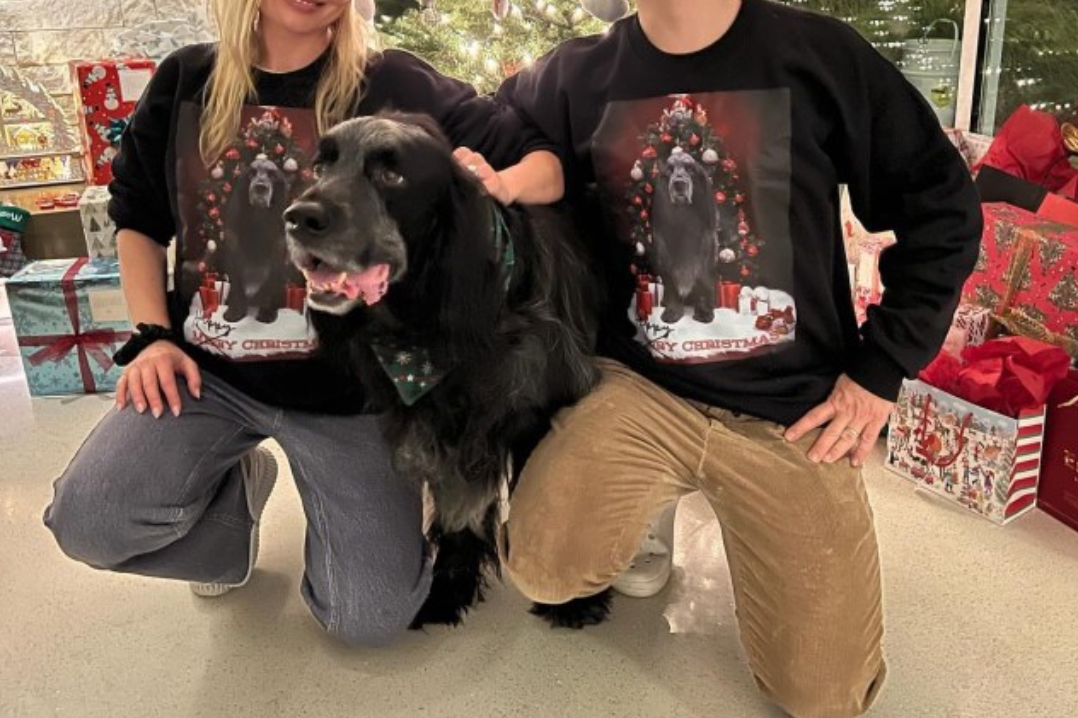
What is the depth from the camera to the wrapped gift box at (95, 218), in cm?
277.3
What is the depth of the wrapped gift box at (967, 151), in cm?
275.5
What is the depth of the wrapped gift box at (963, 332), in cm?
220.5
